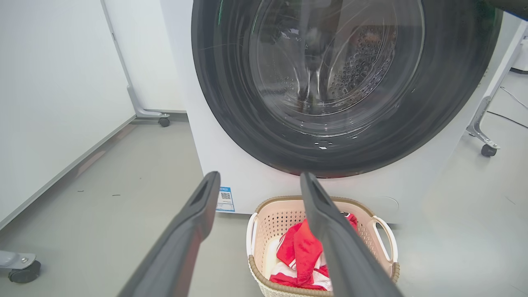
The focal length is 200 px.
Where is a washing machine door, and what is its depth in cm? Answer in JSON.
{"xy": [231, 103], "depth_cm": 40.0}
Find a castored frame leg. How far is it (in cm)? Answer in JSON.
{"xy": [489, 149], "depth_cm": 85.5}
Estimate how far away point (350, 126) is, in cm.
42.4
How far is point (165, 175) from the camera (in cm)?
80.9
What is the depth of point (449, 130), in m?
0.388
